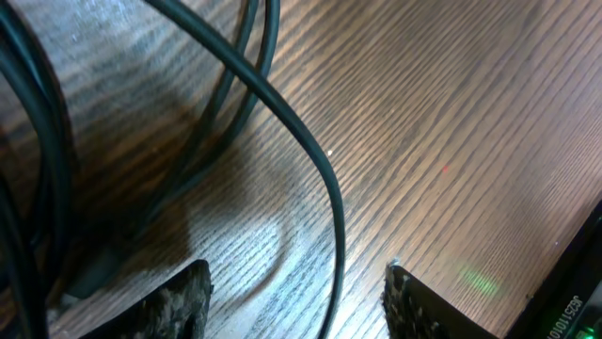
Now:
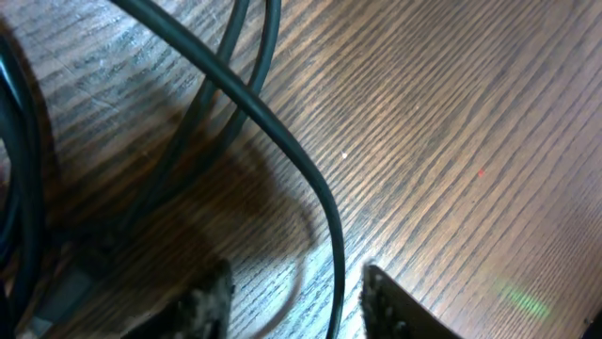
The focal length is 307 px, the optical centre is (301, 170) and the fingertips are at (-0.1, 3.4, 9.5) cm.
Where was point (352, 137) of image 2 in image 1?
[336, 137]
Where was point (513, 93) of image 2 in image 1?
[473, 100]
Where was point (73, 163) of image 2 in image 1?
[91, 159]
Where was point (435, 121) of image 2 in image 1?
[408, 123]
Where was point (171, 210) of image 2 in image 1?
[178, 201]
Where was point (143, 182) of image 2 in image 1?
[153, 175]
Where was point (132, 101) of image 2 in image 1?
[144, 102]
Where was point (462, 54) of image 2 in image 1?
[431, 64]
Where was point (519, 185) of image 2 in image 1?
[476, 179]
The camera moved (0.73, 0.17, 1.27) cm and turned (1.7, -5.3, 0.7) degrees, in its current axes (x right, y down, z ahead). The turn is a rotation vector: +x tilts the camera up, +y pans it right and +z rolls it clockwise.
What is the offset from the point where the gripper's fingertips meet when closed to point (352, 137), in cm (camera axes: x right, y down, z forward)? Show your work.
Match in image 1: (336, 137)
Lens distortion: small
With the camera's turn undone = (336, 137) rotated by (-1.7, 5.3, -0.7) degrees = (365, 145)
Parallax in x = 365 - 352 = 13 px
Pixels from centre = 365 - 301 = 64 px
Depth = (focal length * move right - pixels from centre * move ahead) / parallax = (307 * 0.73 - 64 * 1.27) / 13 = (224.11 - 81.28) / 13 = 142.83 / 13 = 11.0 cm
Right of the camera = (x - centre x) * depth / focal length = (352 - 301) * 11.0 / 307 = 1.8 cm
Down from the camera = (y - centre y) * depth / focal length = (137 - 170) * 11.0 / 307 = -1.2 cm
Offset = (right, down, depth) - fingertips = (1.8, -1.2, 11.0) - (-0.1, 3.4, 9.5) = (1.9, -4.6, 1.5) cm
Between the fingers? no
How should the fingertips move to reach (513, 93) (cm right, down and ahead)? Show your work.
Match in image 1: (473, 100)
Lens distortion: small
With the camera's turn undone = (473, 100) rotated by (-1.7, 5.3, -0.7) degrees = (510, 103)
Parallax in y = 103 - 93 = 10 px
Pixels from centre = 103 - 170 = -67 px
Depth = (focal length * move down - pixels from centre * move ahead) / parallax = (307 * 0.17 - (-67) * 1.27) / 10 = (52.19 - (-85.09)) / 10 = 137.28 / 10 = 13.7 cm
Right of the camera: about 9.6 cm
Down from the camera: about -3.5 cm
Offset = (right, down, depth) - fingertips = (9.6, -3.5, 13.7) - (-0.1, 3.4, 9.5) = (9.7, -6.9, 4.2) cm
Between the fingers? no
